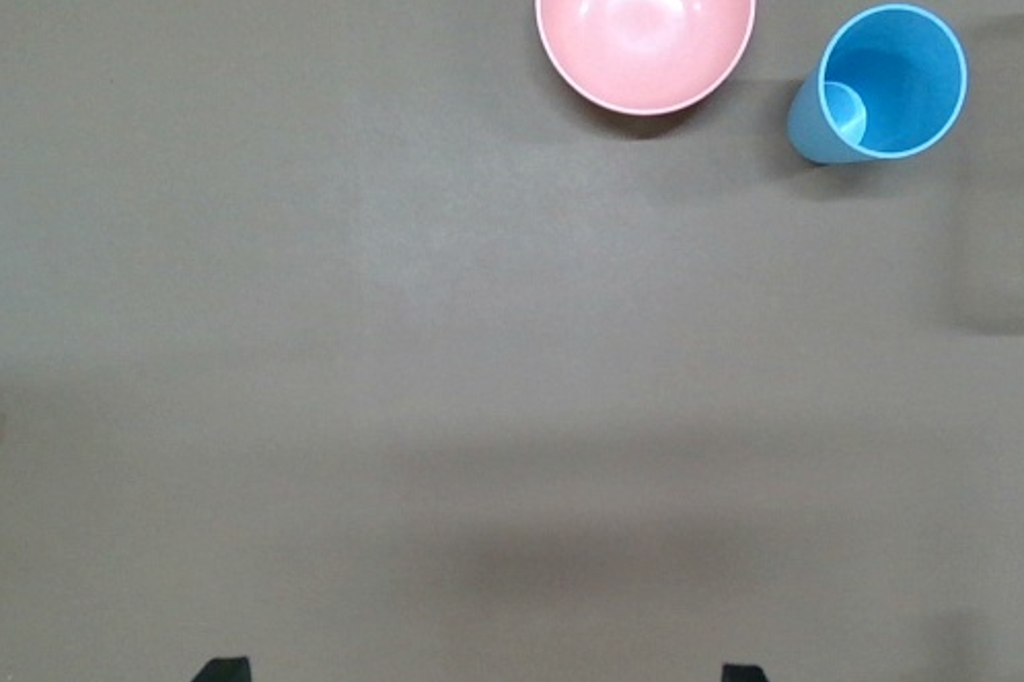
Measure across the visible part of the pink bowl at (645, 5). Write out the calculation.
Real span ~ 13.4 cm
Endpoints: (537, 5), (755, 5)
Span in the image = 755 - 537 = 218 px
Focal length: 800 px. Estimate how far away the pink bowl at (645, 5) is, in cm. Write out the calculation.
Distance from the camera = focal length * real span / span in the image = 800 * 13.4 / 218 = 49.2 cm
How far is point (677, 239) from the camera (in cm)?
55.3
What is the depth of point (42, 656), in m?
0.590
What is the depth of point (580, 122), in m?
0.544
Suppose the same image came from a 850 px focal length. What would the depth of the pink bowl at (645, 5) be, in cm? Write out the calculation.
Distance from the camera = focal length * real span / span in the image = 850 * 13.4 / 218 = 52.2 cm
